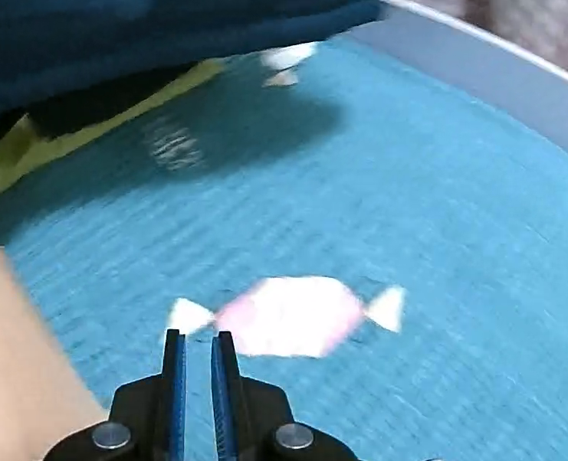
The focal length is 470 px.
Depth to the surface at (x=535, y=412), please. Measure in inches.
11.6
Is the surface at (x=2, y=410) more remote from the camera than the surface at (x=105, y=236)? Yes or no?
no
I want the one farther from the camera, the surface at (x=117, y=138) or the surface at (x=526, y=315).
surface at (x=117, y=138)
